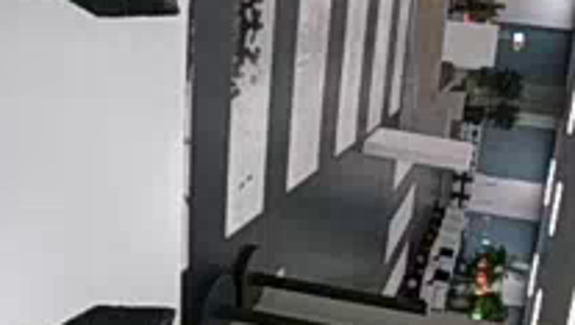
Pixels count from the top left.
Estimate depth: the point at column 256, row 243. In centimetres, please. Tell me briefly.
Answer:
Roughly 308 centimeters from the viewpoint.
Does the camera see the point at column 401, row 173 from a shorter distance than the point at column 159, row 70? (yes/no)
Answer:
No.
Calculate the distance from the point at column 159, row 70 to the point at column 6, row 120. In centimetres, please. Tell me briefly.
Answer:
Looks like 19 centimeters.
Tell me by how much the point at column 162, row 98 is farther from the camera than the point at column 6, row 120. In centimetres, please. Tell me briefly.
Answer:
18 centimeters.
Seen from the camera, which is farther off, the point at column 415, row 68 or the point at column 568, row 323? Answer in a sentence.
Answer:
The point at column 568, row 323, it's more distant.
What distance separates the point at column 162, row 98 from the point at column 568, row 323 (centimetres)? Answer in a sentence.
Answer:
I get 933 centimeters.
